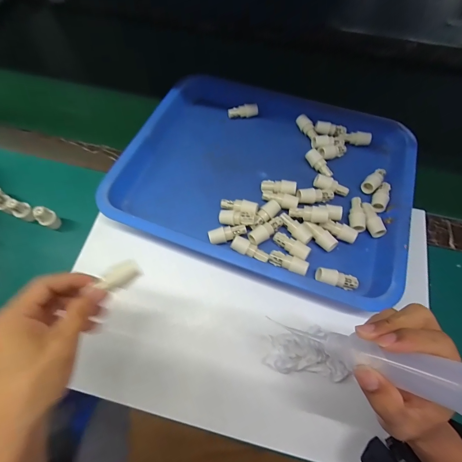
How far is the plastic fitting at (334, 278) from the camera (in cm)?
36.2
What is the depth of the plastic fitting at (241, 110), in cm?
50.6
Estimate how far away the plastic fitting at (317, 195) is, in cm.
41.9
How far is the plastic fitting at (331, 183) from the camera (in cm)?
43.0
